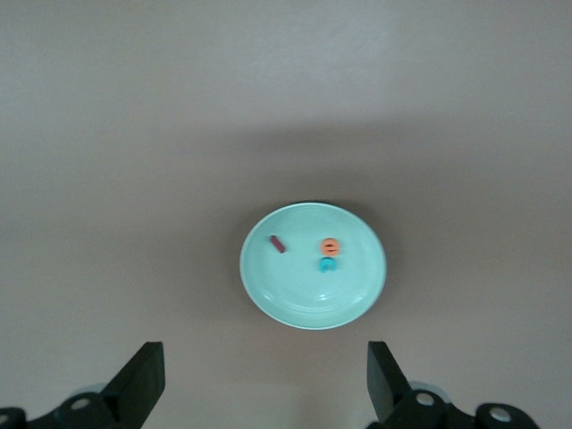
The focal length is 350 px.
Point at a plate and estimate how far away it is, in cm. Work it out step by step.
Pixel: (308, 281)
Edge pixels: (239, 265), (385, 265)
Apparent size = 385 - 239 = 146 px
Actual size ≈ 19.8 cm
Depth = focal length * actual size / apparent size = 350 * 19.8 / 146 = 47.5 cm
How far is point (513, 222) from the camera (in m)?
0.450
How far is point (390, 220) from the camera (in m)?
0.464
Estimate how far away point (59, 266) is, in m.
0.540
